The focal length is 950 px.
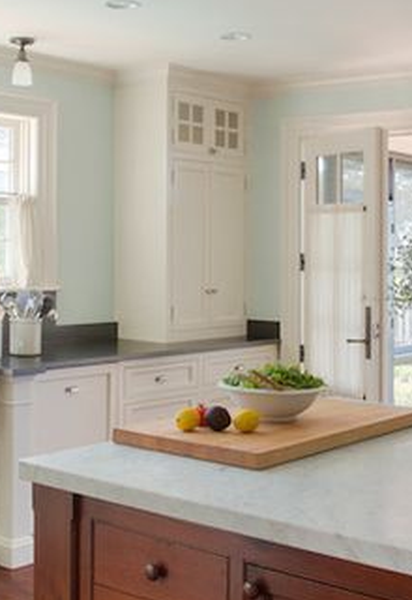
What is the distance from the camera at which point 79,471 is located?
85.7 inches

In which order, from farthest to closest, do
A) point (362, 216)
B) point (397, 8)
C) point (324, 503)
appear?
point (362, 216) → point (397, 8) → point (324, 503)

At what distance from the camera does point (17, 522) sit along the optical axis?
14.1 feet

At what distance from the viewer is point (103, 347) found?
5.33 meters

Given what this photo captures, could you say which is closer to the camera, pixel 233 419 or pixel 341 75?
pixel 233 419

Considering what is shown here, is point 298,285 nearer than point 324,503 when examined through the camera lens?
No

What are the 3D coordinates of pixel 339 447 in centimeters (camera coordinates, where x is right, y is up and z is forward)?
(35, -38, 243)

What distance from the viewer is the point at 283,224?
5.87m

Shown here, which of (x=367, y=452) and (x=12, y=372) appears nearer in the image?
(x=367, y=452)

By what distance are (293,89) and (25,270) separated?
79.0 inches

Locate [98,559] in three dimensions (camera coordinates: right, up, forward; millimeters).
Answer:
(-250, -602, 2182)

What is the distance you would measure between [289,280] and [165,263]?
83cm

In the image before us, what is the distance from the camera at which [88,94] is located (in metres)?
5.56

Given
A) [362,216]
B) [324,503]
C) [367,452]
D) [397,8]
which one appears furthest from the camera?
[362,216]

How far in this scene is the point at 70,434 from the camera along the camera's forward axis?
15.2 ft

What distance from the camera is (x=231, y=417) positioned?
2.51 meters

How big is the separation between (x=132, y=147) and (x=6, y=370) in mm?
1894

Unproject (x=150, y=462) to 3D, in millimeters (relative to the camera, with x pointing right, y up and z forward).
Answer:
(-132, -386, 2246)

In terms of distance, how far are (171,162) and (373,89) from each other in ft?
4.12

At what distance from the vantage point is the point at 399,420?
270cm

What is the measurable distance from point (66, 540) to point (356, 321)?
3552 millimetres

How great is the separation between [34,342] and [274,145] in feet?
6.79

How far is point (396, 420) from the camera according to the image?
2.68 metres
